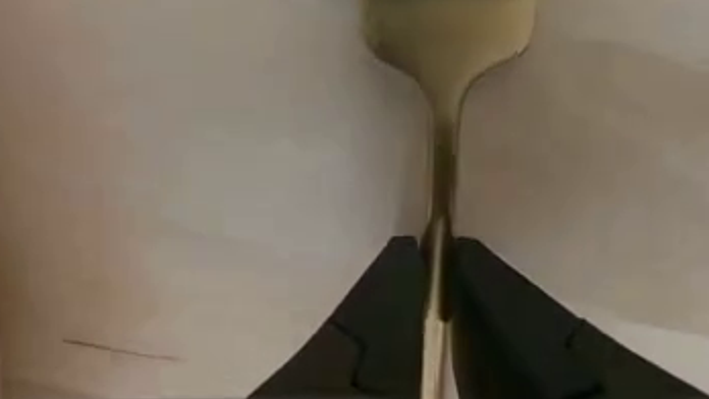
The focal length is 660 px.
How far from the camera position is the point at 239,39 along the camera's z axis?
105 mm

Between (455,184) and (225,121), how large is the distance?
4.1 cm

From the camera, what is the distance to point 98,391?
0.487 feet

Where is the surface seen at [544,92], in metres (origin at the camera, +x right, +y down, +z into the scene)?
(0.030, -0.017, 0.101)

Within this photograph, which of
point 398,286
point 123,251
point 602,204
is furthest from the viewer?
point 123,251

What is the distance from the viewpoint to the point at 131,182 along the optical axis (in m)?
0.122

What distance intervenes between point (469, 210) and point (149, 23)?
62mm

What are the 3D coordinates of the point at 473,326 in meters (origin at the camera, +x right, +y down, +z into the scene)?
(0.016, 0.017, 0.087)

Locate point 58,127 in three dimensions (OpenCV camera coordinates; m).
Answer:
(-0.053, -0.013, 0.119)

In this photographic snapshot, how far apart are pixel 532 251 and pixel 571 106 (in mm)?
27

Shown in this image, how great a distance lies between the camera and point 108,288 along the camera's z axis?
134 millimetres

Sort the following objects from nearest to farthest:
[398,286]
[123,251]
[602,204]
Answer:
[398,286], [602,204], [123,251]

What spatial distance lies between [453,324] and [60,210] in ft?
0.258

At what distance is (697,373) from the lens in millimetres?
120

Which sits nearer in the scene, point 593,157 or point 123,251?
point 593,157

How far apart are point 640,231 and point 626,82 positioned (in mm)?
26

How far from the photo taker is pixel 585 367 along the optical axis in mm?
65

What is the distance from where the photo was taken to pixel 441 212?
112 millimetres

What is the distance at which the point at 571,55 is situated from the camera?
3.84 inches

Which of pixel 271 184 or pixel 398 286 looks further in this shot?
pixel 271 184

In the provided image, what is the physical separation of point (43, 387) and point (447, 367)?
0.296 ft

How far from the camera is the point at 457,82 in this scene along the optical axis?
0.322ft

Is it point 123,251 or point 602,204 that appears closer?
point 602,204
